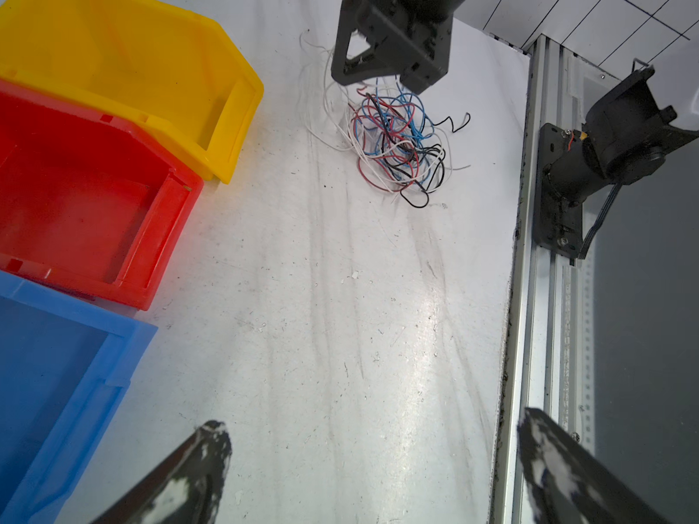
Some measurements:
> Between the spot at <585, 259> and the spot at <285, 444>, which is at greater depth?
spot at <585, 259>
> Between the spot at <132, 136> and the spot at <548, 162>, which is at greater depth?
spot at <548, 162>
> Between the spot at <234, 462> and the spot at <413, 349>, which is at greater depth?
spot at <413, 349>
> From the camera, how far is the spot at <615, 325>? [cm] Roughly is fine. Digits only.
37
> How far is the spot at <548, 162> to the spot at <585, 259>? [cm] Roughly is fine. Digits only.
13
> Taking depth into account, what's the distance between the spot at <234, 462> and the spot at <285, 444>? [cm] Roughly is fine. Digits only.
4
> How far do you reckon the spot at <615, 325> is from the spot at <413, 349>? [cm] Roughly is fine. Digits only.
28
